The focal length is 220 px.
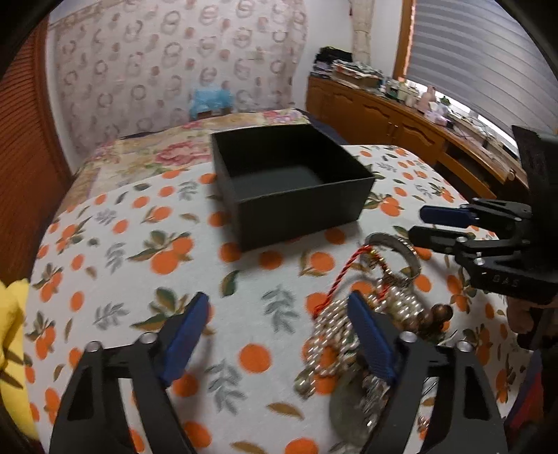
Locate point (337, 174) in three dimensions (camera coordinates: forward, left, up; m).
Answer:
(0.226, -0.065, 0.070)

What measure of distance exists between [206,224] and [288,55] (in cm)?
211.6

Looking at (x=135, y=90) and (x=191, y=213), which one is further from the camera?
(x=135, y=90)

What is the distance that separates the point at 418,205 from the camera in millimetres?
252

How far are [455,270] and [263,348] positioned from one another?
0.730 ft

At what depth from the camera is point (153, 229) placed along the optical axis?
19.0cm

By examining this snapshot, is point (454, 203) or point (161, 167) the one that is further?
point (161, 167)

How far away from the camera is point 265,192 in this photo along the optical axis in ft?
0.770

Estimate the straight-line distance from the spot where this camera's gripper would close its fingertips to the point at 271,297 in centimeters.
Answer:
2.8

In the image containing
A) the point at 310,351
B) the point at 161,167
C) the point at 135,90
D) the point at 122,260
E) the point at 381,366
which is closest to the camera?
the point at 381,366

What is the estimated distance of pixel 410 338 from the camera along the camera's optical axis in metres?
0.066

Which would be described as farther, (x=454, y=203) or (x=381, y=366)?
(x=454, y=203)

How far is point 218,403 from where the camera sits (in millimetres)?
102

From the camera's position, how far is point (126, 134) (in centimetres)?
141.0

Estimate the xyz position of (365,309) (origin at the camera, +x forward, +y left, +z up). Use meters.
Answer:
(0.092, -0.041, -0.034)

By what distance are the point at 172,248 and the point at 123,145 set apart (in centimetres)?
119.4

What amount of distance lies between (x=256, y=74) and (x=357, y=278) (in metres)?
2.072

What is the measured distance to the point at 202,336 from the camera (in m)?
0.132

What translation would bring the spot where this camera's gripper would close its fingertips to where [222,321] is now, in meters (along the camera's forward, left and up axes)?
(0.010, 0.040, -0.025)

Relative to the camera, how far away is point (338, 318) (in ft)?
0.472

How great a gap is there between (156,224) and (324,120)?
2.062 metres

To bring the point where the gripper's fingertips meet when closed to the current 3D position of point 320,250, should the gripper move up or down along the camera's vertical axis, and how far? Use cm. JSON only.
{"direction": "up", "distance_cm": 2.3}

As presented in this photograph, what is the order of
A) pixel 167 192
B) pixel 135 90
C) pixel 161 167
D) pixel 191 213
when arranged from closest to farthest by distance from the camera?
pixel 191 213 → pixel 167 192 → pixel 161 167 → pixel 135 90

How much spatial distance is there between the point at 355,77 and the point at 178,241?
179.6 cm

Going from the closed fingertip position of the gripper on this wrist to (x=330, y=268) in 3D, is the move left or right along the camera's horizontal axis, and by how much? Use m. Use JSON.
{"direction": "right", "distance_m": 0.043}

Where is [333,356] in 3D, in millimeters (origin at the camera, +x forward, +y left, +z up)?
(129, -38, -82)

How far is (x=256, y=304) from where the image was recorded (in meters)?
0.152
